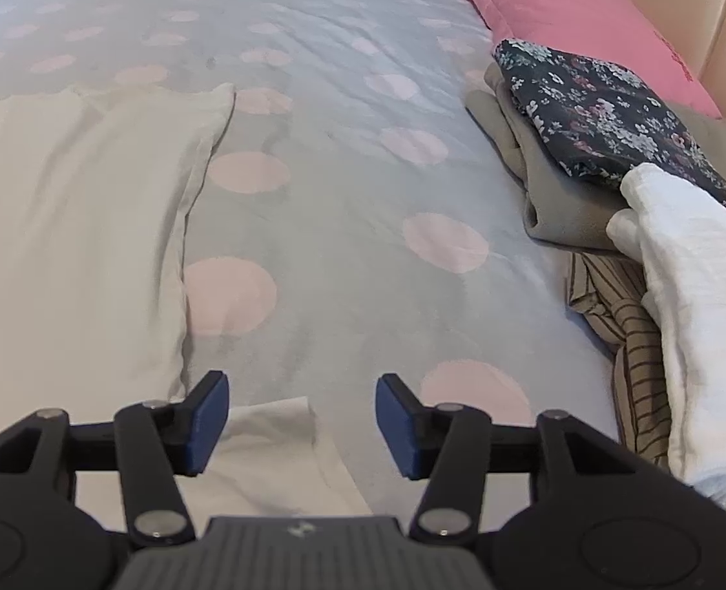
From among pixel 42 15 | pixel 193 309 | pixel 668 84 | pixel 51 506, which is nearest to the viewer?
pixel 51 506

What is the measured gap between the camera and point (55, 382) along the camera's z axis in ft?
0.824

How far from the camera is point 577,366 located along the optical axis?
0.326 metres

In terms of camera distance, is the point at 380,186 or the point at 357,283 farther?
the point at 380,186

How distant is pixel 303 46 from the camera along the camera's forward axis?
26.12 inches

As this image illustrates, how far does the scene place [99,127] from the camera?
44.7cm

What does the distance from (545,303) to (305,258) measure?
0.191 meters

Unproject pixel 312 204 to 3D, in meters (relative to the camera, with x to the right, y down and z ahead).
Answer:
(-0.042, -0.077, 0.406)

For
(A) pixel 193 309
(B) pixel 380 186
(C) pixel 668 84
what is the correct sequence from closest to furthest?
(A) pixel 193 309
(B) pixel 380 186
(C) pixel 668 84

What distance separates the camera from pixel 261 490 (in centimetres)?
23.9

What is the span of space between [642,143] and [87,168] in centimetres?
55.8

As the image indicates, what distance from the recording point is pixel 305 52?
2.131 feet

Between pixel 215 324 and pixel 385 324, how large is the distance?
114 millimetres

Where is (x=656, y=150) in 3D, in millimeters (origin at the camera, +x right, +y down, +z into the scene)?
(311, -143, 422)

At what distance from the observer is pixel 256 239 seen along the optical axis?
36.7 cm

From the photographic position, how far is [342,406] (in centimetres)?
28.1

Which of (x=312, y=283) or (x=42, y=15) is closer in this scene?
(x=312, y=283)

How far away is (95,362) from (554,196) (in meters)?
0.384

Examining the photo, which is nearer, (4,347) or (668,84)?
(4,347)

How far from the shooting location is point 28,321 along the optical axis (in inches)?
10.81

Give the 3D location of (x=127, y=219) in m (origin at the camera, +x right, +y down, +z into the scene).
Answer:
(-0.191, -0.060, 0.357)

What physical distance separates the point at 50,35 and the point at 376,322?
32.56 inches

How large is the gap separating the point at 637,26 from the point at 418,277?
31.84 inches
